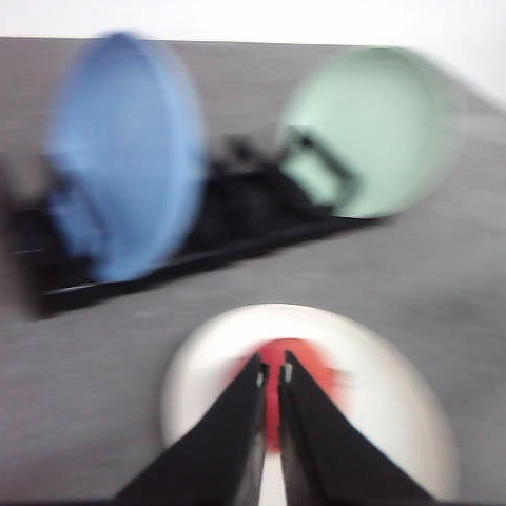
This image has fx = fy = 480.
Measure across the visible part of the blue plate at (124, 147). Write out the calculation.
Actual size ≈ 19.9 cm
Opposite edges: (121, 32), (130, 278)
Size in pixels = √((130 - 121)² + (278 - 32)²) = 246 px
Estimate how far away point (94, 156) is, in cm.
45.1
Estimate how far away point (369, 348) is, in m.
0.421
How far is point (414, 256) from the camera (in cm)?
55.7
